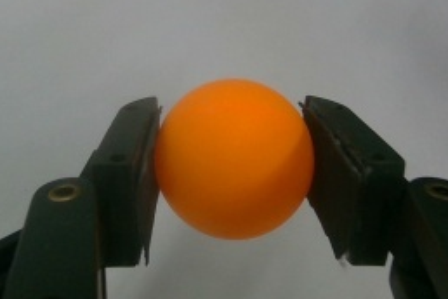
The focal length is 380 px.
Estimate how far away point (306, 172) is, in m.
0.079
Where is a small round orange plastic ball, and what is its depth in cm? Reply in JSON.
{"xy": [233, 157], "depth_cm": 6.8}
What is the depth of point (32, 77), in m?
0.186
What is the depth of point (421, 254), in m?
0.059
